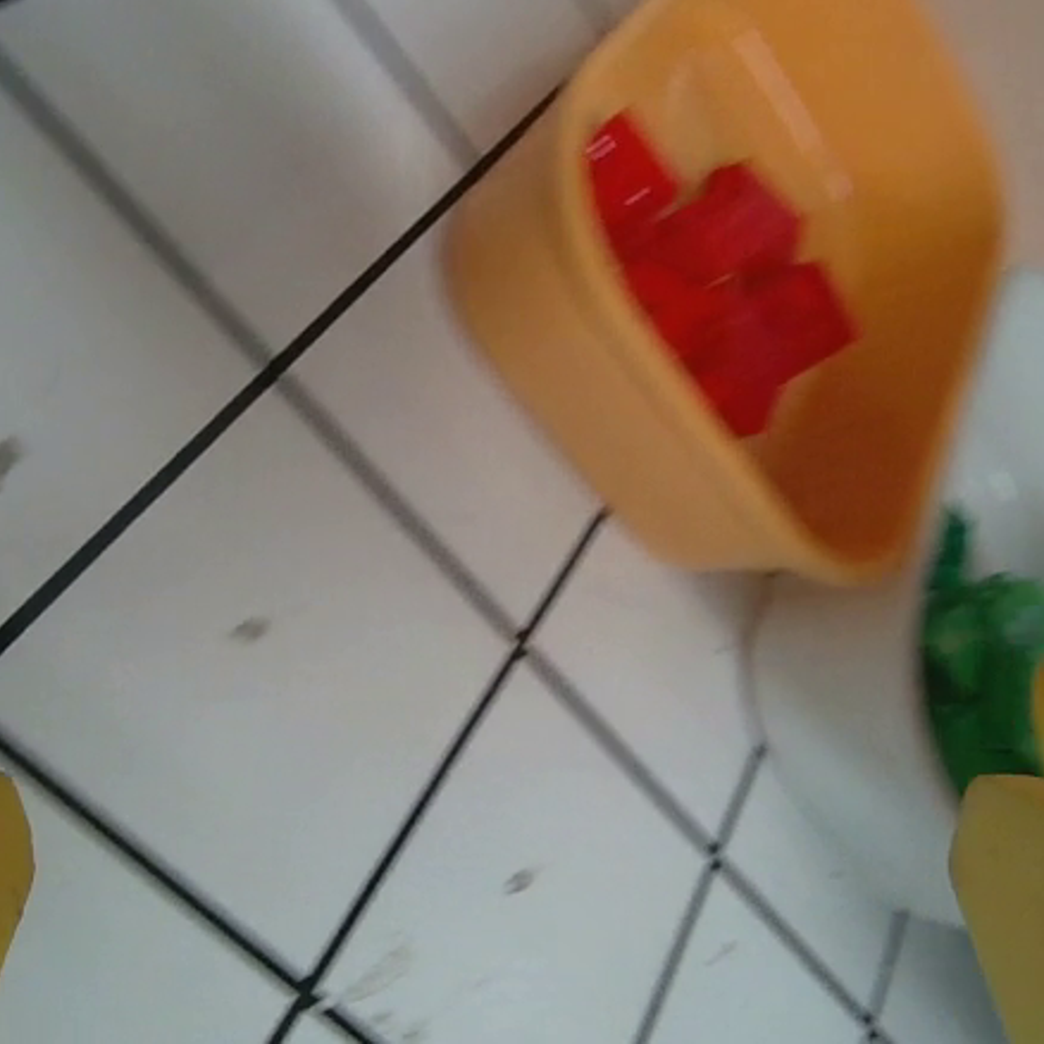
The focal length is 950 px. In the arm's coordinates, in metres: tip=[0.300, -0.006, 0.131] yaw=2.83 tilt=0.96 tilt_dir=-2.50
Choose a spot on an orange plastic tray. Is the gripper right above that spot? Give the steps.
Orange plastic tray: pixel (785, 53)
Spot straight below the gripper: (93, 777)
Error right in the image ≈ 0.233 m
Error up in the image ≈ 0.272 m
Image right, in the arm's axes = (cos(yaw), sin(yaw)) = (cos(2.83), sin(2.83)) = (-0.952, 0.307)
Image up, in the arm's axes = (-sin(yaw), cos(yaw)) = (-0.307, -0.952)
Move = error right · image right + error up · image up = 0.233 · (-0.952, 0.307) + 0.272 · (-0.307, -0.952) = (-0.305, -0.187) m
Goal = tip + move = (0.300, -0.006) + (-0.305, -0.187) = (-0.005, -0.193) m
Length of the move = √((-0.305)² + (-0.187)²) = 0.358 m
Lined up (within 0.02 m)? 0.358 ≥ 0.02, so no
